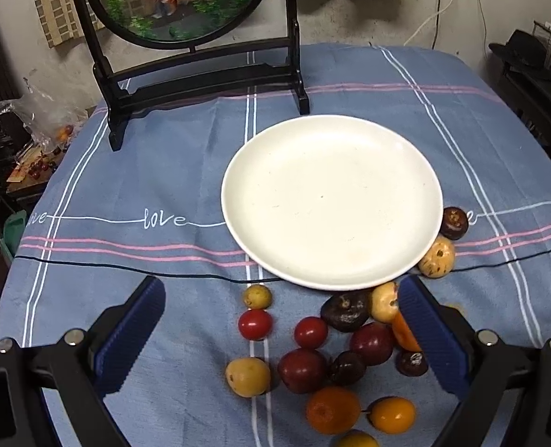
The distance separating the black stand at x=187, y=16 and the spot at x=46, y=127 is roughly 89cm.
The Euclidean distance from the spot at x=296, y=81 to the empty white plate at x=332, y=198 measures 24cm.
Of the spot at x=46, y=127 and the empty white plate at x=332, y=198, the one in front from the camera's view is the empty white plate at x=332, y=198.
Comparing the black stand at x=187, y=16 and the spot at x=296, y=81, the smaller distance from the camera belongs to the black stand at x=187, y=16.
